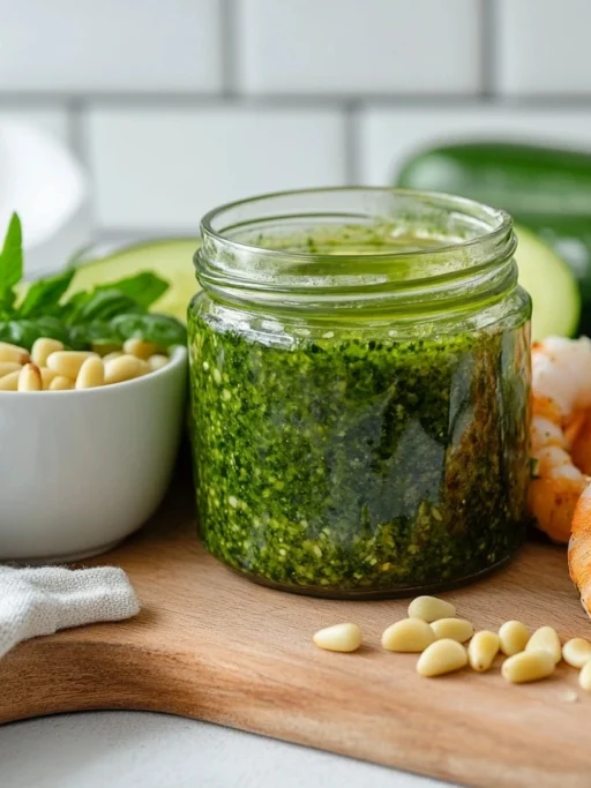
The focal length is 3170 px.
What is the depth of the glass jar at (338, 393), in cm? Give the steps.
Opposite edges: (358, 187), (358, 598)
Actual span ≈ 9.9 cm
Span in the image = 598 - 187 = 411 px
Depth = focal length × actual span / span in the image = 3170 × 9.9 / 411 = 76.4 cm
